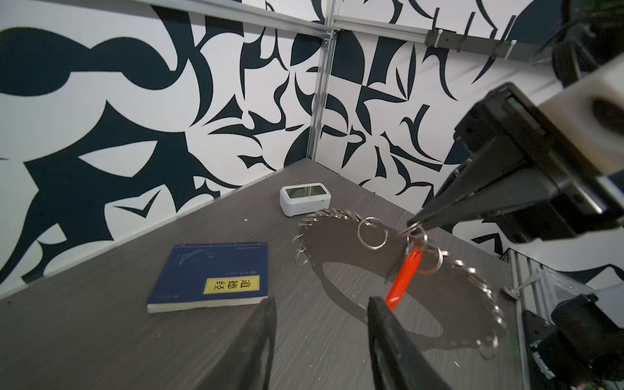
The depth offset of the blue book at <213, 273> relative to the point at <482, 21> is -0.110 metres.
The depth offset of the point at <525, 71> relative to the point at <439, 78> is -0.099 metres.
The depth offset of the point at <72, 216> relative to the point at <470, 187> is 0.245 metres.
